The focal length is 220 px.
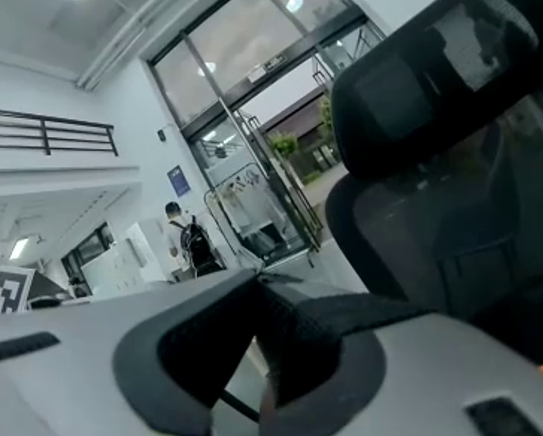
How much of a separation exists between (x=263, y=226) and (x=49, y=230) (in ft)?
15.744

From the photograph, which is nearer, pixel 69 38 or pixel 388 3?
pixel 388 3

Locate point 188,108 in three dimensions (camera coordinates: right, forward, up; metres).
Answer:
(-1.452, 3.424, 1.869)

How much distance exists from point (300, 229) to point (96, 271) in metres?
5.301

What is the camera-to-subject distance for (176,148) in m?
3.252

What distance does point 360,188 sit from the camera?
1.115ft

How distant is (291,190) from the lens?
3.496 meters

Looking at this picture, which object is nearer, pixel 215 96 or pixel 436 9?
pixel 436 9

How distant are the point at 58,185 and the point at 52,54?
314.1 centimetres

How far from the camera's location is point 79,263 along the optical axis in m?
5.396

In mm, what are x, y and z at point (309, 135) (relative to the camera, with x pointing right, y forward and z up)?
(740, 4012, 1529)

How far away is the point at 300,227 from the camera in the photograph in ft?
10.758

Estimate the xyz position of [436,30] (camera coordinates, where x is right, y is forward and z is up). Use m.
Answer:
(0.228, 0.194, 0.226)

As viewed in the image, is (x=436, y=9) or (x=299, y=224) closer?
(x=436, y=9)

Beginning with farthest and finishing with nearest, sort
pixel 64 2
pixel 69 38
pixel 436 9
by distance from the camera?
pixel 69 38 > pixel 64 2 > pixel 436 9

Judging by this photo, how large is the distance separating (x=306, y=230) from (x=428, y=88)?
10.122 ft

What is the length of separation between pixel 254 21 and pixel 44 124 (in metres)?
3.845

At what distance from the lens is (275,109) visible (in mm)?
3737

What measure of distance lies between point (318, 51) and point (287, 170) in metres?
1.939

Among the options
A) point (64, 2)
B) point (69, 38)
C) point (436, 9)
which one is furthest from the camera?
point (69, 38)

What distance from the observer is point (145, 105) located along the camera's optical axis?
3.214m

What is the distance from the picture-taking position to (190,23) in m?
2.940

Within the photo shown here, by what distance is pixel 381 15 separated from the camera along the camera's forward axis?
2.053 metres
